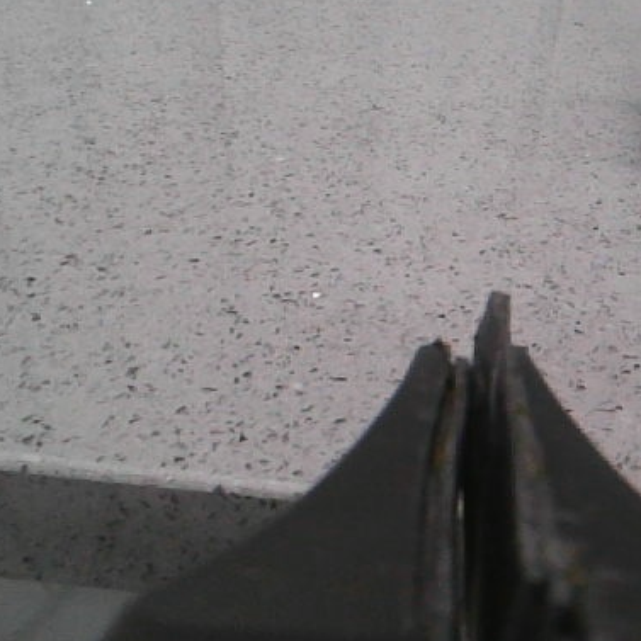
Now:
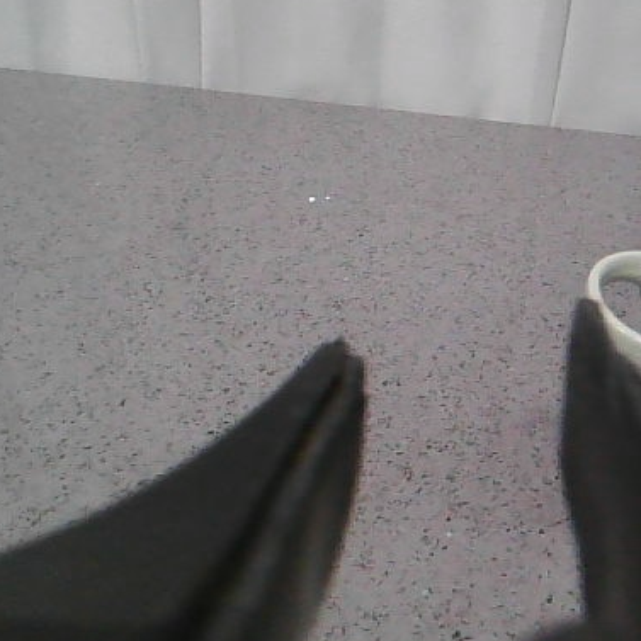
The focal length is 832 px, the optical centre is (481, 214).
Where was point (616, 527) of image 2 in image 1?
on the gripper
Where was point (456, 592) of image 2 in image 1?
[499, 192]
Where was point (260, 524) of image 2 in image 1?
on the gripper
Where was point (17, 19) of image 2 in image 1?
out of view
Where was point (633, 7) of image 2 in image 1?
out of view
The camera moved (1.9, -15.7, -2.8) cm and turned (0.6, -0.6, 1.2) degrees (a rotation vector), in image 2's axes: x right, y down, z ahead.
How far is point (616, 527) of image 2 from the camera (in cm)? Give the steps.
In image 1: it moves with the camera, so can't triangulate
Depth ≈ 10.0 cm
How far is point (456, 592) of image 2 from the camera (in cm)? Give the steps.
In image 1: (499, 192)
Lens distortion: small
Corrected for the turn = (499, 192) rotated by (-0.6, 0.6, -1.2) degrees = (507, 200)
Disparity in y = 200 − 592 = -392 px
Pixels from centre = 200 − 214 = -14 px
Depth = (focal length × move down − pixels from centre × move ahead) / disparity = (832 × (-15.7) − (-14) × (-2.8)) / (-392) = (-13062.4 − 39.2) / (-392) = -13101.6 / (-392) = 33.4 cm
